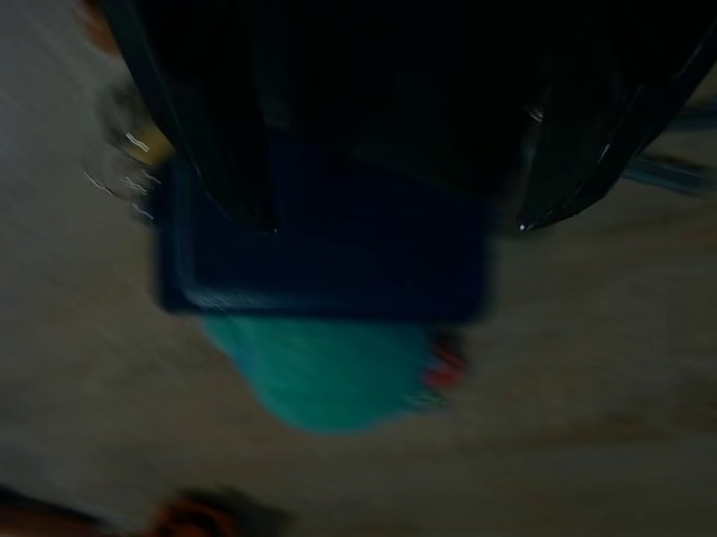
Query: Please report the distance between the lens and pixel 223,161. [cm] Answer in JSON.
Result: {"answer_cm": 7.7}
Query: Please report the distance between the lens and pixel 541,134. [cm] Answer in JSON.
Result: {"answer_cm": 9.7}
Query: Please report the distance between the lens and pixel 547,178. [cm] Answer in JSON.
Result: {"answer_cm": 9.4}
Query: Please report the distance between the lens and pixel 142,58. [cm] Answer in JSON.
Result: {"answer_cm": 6.4}
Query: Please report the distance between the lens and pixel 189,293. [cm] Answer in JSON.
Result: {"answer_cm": 13.7}
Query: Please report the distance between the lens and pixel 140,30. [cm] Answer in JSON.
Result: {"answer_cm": 6.2}
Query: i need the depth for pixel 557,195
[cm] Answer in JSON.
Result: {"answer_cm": 9.0}
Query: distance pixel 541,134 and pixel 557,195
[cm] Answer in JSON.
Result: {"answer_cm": 1.6}
